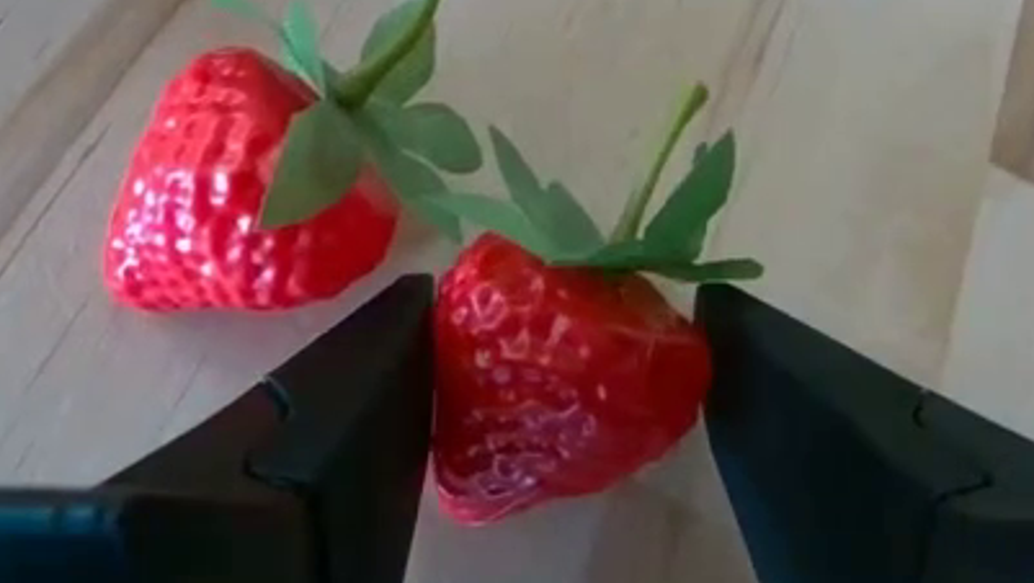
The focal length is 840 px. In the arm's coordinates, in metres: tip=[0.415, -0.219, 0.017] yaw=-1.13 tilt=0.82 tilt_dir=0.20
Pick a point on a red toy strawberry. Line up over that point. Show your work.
Red toy strawberry: pixel (277, 161)
Where the gripper would land: (561, 325)
Offset right in the image ≈ -0.038 m
Offset up in the image ≈ 0.006 m
Image right, in the arm's axes = (cos(yaw), sin(yaw)) = (cos(-1.13), sin(-1.13)) = (0.427, -0.904)
Image up, in the arm's axes = (-sin(yaw), cos(yaw)) = (0.904, 0.427)
Move = offset right · image right + offset up · image up = -0.038 · (0.427, -0.904) + 0.006 · (0.904, 0.427) = (-0.011, 0.037) m
Goal = tip + move = (0.415, -0.219) + (-0.011, 0.037) = (0.404, -0.182) m
Length of the move = √((-0.011)² + 0.037²) = 0.039 m
Lined up before the move (within 0.02 m)? 0.039 ≥ 0.02, so no
